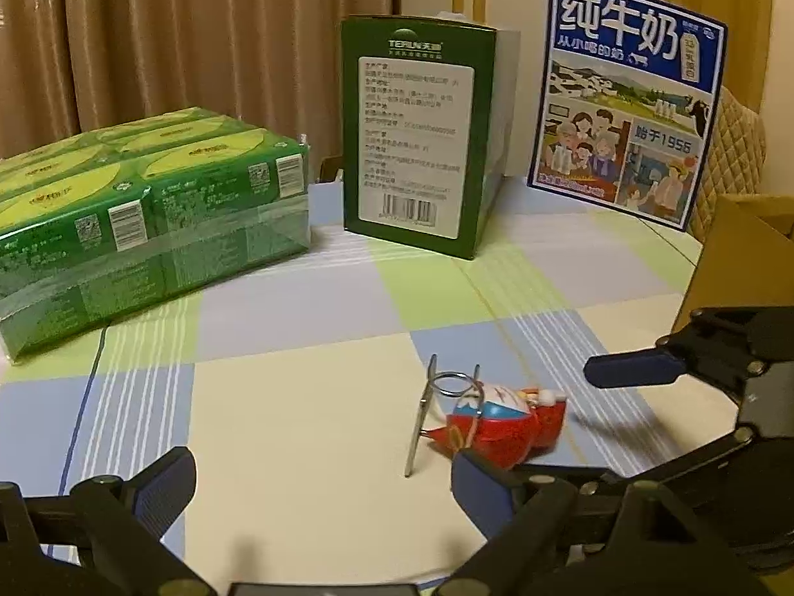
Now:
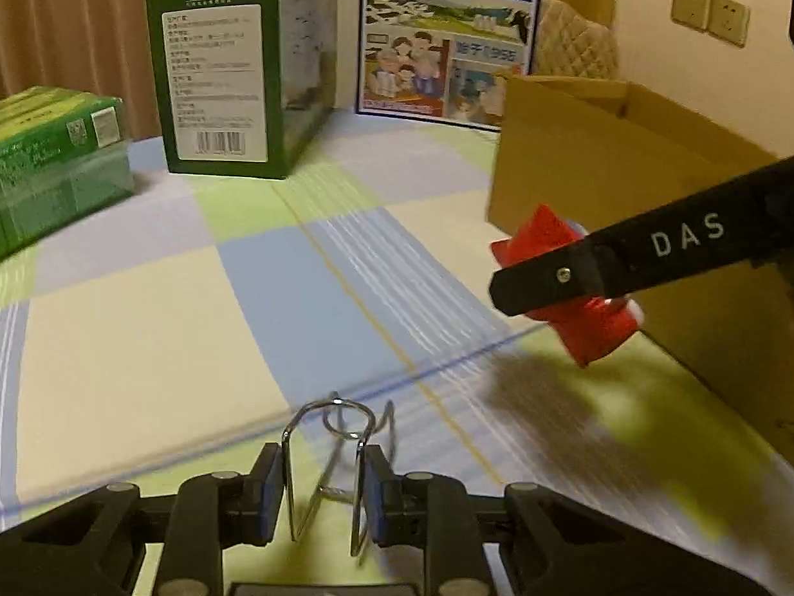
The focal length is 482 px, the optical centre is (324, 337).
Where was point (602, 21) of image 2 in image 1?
[753, 106]
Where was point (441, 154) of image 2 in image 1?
[617, 247]
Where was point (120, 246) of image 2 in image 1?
[299, 314]
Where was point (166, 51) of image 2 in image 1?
[361, 100]
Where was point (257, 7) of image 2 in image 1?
[470, 70]
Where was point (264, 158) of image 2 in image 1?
[454, 234]
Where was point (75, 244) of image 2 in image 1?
[246, 302]
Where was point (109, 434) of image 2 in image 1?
[301, 554]
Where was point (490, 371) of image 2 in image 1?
hidden
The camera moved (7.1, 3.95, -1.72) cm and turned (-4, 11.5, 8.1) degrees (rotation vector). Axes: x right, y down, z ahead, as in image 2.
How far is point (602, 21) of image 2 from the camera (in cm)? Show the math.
Same point in image 1: (753, 106)
Lens distortion: too large to triangulate
Depth ≈ 70.0 cm
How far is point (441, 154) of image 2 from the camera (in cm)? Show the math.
Same point in image 1: (617, 247)
Lens distortion: too large to triangulate
Depth ≈ 49.9 cm
